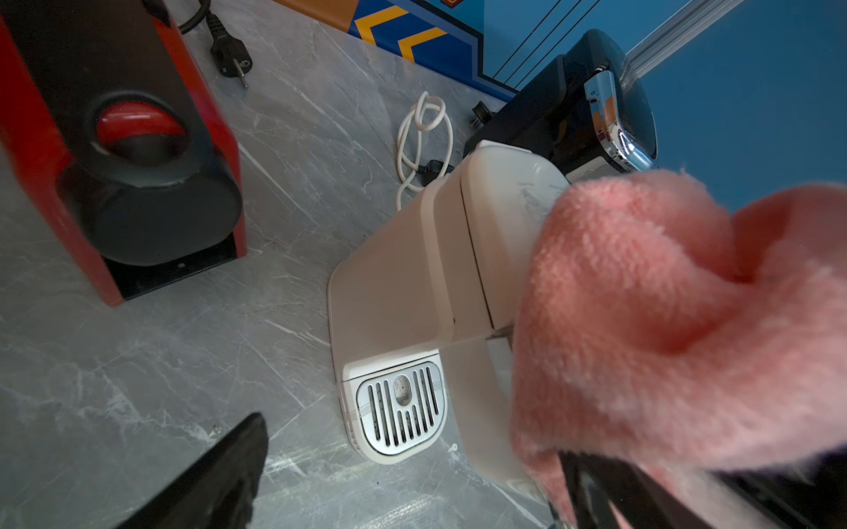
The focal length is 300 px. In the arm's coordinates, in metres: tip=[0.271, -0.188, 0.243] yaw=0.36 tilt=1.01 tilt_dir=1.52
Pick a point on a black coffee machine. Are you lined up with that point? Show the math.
Black coffee machine: at (580, 122)
Going straight down, the gripper lands at: (281, 410)
Gap right in the picture ≈ 0.248 m
Gap up in the picture ≈ 0.291 m
Picture right, in the arm's axes = (cos(yaw), sin(yaw)) = (cos(0.36), sin(0.36)) = (0.936, 0.352)
Picture up, in the arm's axes = (-sin(yaw), cos(yaw)) = (-0.352, 0.936)
Move = gap right × picture right + gap up × picture up = 0.248 × (0.936, 0.352) + 0.291 × (-0.352, 0.936) = (0.130, 0.360) m
New position = tip + move = (0.271, -0.188) + (0.130, 0.360) = (0.401, 0.172) m
Length of the move = √(0.130² + 0.360²) = 0.383 m
Lined up (within 0.02 m)? 0.383 ≥ 0.02, so no
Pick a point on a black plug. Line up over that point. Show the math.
Black plug: at (230, 56)
Going straight down, the gripper lands at: (281, 410)
Gap right in the picture ≈ -0.115 m
Gap up in the picture ≈ 0.331 m
Picture right, in the arm's axes = (cos(yaw), sin(yaw)) = (cos(0.36), sin(0.36)) = (0.936, 0.352)
Picture up, in the arm's axes = (-sin(yaw), cos(yaw)) = (-0.352, 0.936)
Move = gap right × picture right + gap up × picture up = -0.115 × (0.936, 0.352) + 0.331 × (-0.352, 0.936) = (-0.224, 0.269) m
New position = tip + move = (0.271, -0.188) + (-0.224, 0.269) = (0.047, 0.081) m
Length of the move = √((-0.224)² + 0.269²) = 0.350 m
Lined up already (within 0.02 m)? 0.350 ≥ 0.02, so no
